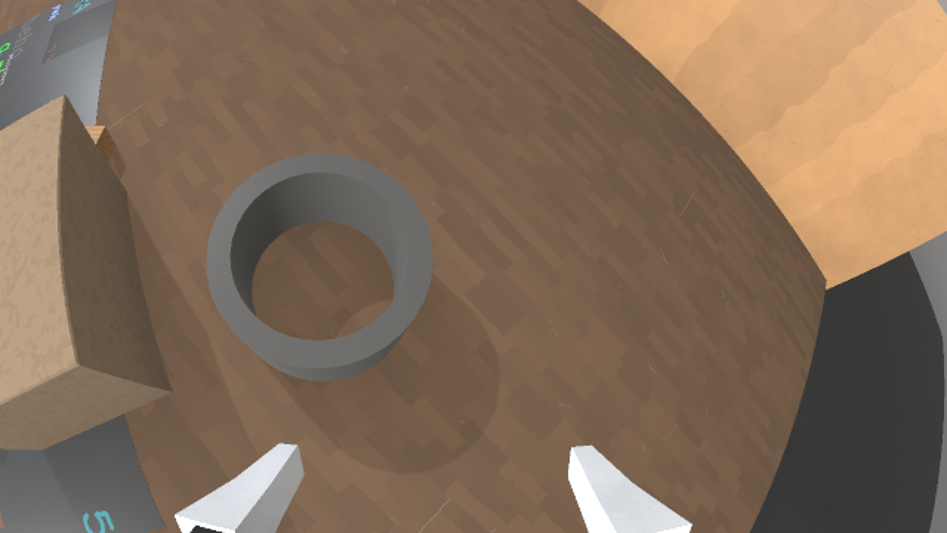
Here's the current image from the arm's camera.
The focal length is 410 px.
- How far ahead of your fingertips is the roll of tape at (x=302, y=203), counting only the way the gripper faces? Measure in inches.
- about 3.2 in
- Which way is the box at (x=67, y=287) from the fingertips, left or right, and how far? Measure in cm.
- 12.2 cm left
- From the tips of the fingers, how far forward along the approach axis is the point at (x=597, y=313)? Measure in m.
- about 0.123 m
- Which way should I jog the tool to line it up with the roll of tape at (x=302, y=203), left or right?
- left
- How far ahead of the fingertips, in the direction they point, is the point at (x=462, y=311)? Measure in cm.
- about 10.0 cm
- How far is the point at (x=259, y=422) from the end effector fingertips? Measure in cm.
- about 9.8 cm
